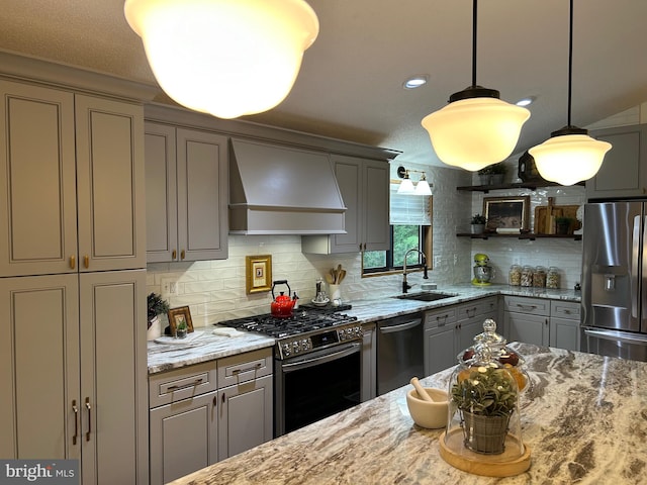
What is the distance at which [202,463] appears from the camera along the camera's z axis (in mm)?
2588

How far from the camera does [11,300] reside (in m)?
1.97

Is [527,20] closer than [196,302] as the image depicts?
Yes

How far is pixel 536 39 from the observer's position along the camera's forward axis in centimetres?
291

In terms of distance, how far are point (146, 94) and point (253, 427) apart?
1.98 m

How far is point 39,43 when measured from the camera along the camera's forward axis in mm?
2072

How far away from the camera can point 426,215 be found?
17.1ft

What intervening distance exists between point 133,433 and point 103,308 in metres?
0.66

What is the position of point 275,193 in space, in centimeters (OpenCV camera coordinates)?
(-33, -34, 322)

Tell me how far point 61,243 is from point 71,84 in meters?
0.72

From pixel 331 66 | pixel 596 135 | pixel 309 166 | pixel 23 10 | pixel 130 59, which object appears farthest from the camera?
pixel 596 135

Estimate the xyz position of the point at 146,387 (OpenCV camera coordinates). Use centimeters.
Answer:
(-90, 74, 236)

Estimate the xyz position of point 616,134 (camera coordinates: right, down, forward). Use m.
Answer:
(2.61, -0.96, 4.14)

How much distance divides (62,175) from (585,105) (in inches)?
168

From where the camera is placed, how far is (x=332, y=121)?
3.66 meters

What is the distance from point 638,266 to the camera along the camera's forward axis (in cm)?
386

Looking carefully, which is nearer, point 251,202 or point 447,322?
point 251,202

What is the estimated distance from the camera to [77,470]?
214 centimetres

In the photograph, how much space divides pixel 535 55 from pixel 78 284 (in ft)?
10.2

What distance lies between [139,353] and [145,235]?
0.59 metres

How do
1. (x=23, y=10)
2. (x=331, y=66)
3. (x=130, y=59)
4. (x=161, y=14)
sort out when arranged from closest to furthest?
1. (x=161, y=14)
2. (x=23, y=10)
3. (x=130, y=59)
4. (x=331, y=66)

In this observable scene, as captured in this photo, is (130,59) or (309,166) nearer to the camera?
(130,59)

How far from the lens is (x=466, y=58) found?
9.83 ft
